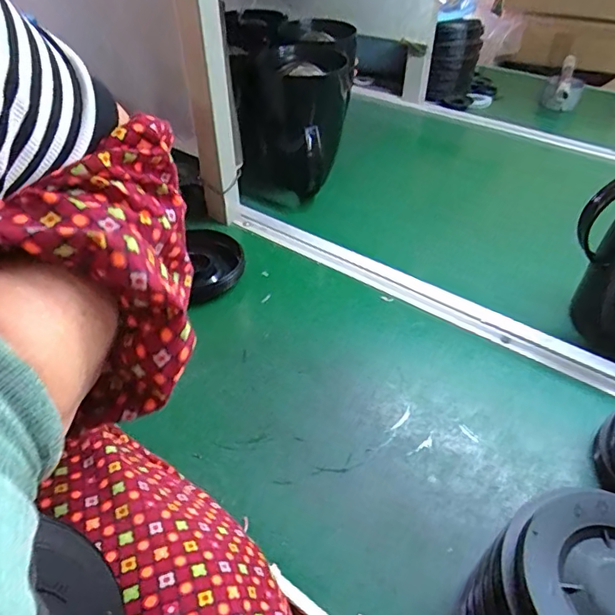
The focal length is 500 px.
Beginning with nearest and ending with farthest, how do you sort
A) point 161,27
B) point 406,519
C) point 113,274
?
point 113,274 < point 406,519 < point 161,27

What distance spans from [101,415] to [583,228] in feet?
1.567

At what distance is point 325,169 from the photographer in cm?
74.8

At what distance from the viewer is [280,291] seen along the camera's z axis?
2.002ft

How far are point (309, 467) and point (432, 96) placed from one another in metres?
0.916

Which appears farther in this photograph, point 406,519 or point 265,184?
point 265,184

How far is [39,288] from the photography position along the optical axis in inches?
7.34

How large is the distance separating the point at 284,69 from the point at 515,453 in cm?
57.6

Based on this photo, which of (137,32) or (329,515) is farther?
(137,32)

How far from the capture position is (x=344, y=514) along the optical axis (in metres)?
0.404

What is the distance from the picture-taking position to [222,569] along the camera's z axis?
0.272 meters

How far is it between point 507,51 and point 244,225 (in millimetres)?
1419

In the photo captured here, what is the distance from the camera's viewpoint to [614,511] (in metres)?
0.298

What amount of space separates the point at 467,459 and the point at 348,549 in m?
0.132

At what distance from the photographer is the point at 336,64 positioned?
720 millimetres

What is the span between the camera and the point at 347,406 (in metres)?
0.484

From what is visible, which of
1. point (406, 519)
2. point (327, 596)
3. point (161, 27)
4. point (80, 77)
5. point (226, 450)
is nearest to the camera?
point (80, 77)

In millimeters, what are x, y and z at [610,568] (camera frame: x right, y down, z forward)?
(170, 146, 278)

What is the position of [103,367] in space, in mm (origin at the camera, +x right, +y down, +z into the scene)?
(-100, 29, 243)

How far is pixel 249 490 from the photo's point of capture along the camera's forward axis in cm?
41.9

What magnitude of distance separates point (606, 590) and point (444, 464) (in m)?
0.170

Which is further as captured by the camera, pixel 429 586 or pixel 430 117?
pixel 430 117

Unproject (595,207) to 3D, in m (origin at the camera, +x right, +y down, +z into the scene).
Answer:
(0.283, -0.098, 0.487)
